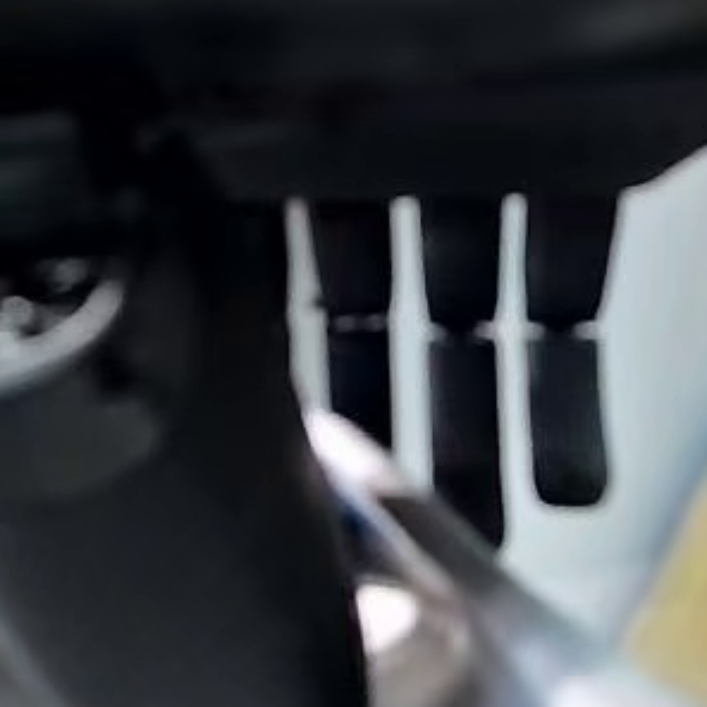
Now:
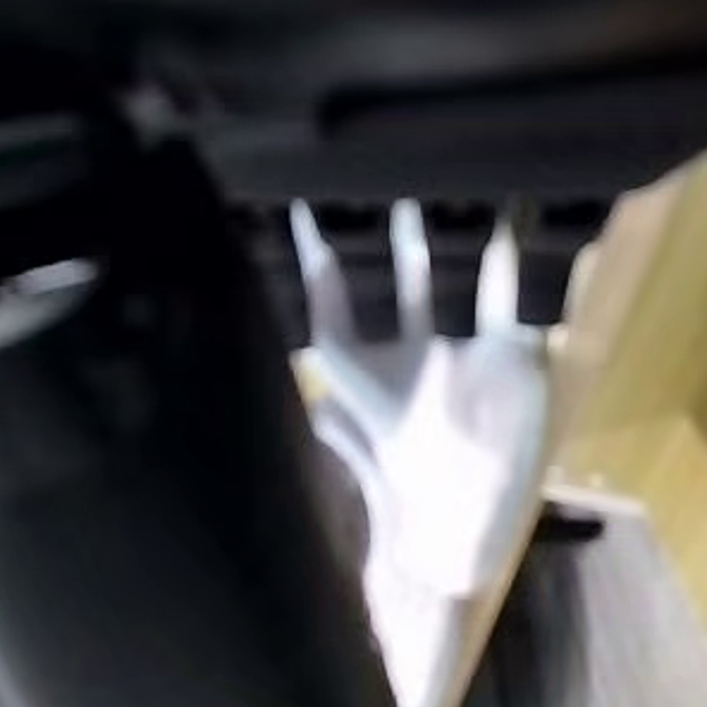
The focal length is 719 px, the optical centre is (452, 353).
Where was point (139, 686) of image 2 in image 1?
on the gripper
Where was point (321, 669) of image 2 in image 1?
on the gripper
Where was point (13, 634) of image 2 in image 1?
on the gripper
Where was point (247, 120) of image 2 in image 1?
on the gripper
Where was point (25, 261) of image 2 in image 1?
on the gripper
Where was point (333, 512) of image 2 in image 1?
on the gripper
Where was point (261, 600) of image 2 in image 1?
on the gripper
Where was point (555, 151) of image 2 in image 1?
on the gripper
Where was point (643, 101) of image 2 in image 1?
on the gripper
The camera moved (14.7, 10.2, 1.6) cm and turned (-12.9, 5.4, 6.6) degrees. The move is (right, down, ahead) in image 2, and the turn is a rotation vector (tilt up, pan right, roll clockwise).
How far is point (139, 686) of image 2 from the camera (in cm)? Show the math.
Match in image 1: it moves with the camera, so can't triangulate
Depth by eye ≈ 7.6 cm
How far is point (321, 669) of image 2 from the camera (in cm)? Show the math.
Match in image 1: it moves with the camera, so can't triangulate
Depth by eye ≈ 8.7 cm
